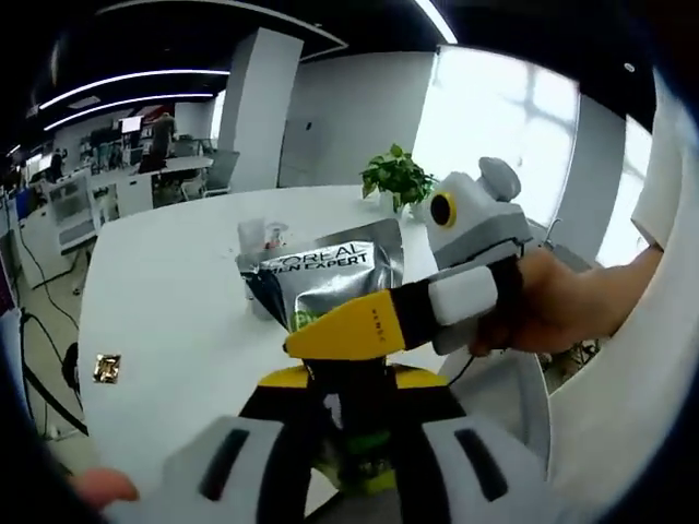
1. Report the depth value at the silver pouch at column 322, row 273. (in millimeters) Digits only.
123
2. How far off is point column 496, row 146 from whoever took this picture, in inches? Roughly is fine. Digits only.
72
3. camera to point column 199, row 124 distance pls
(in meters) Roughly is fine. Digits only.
3.99
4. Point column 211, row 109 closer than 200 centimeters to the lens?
No.
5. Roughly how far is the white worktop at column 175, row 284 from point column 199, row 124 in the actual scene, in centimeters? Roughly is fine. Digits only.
602
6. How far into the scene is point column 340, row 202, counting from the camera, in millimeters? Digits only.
1228
